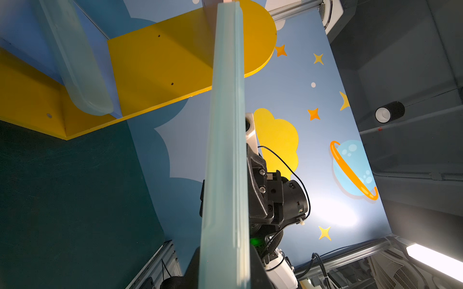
> how far is the hand from the outer frosted case near (224, 259) at the finger tips
(A) 0.013 metres (B) 0.058 metres (C) 0.028 metres
C
